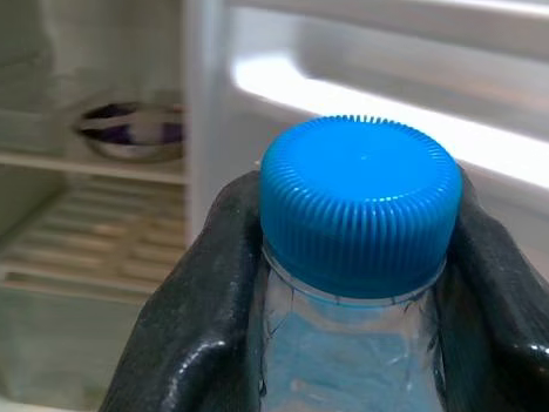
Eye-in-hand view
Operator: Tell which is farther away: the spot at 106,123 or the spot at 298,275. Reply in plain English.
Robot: Between the spot at 106,123 and the spot at 298,275, the object deeper in the scene is the spot at 106,123.
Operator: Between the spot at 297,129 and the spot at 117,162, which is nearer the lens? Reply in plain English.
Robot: Of the spot at 117,162 and the spot at 297,129, the shallower in depth is the spot at 297,129.
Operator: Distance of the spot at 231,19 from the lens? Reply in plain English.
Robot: As far as I can tell, the spot at 231,19 is 0.194 metres from the camera.
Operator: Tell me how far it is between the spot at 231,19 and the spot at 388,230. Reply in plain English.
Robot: The distance from the spot at 231,19 to the spot at 388,230 is 0.159 metres.
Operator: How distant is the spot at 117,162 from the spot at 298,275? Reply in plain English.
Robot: Measured in 3D, the distance from the spot at 298,275 to the spot at 117,162 is 0.481 metres.
